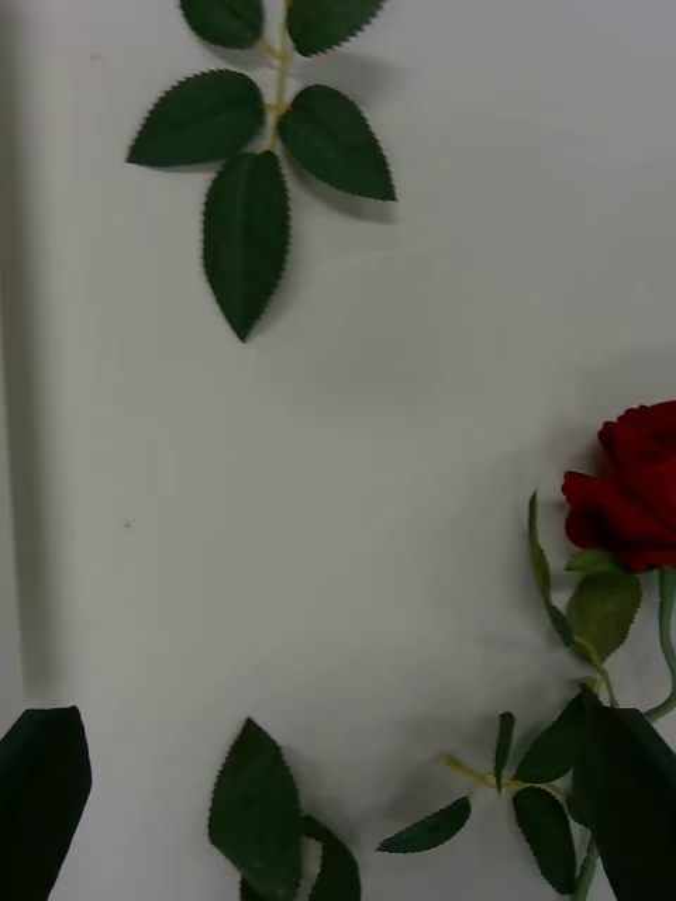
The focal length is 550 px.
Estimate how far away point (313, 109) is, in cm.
23.3
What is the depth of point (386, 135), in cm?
24.5
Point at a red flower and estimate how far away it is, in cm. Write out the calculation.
Location: (640, 461)
Edge pixels: (618, 418), (618, 556)
Apparent size = 556 - 418 = 138 px
Actual size ≈ 6.2 cm
Depth = focal length * actual size / apparent size = 550 * 6.2 / 138 = 24.7 cm
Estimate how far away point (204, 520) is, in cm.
24.4
